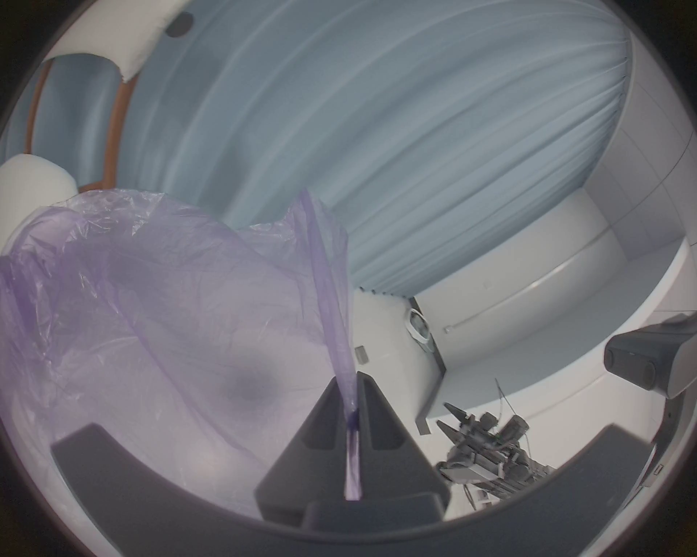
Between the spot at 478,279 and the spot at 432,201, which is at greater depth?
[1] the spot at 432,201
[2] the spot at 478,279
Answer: [2]
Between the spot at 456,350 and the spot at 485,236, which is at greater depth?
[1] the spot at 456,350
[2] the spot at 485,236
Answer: [1]
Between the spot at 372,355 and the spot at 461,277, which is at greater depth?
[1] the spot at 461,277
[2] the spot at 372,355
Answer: [1]
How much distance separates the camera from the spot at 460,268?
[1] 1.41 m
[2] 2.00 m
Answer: [2]
